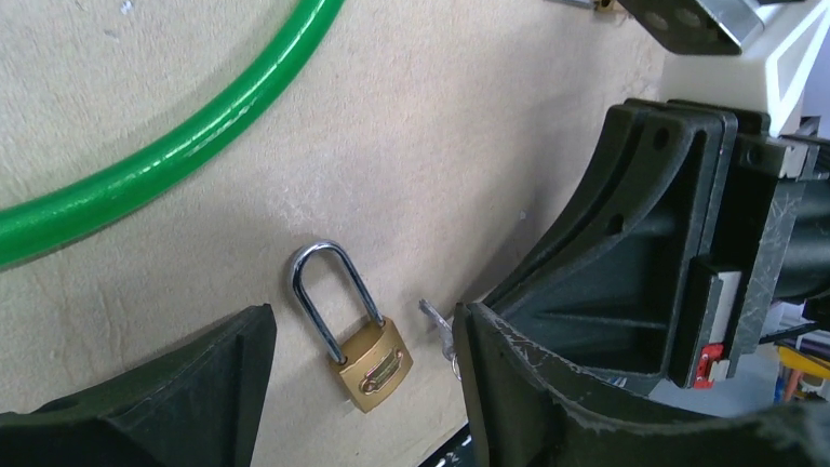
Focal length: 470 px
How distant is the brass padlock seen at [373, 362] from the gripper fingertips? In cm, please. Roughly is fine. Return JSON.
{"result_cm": 4}
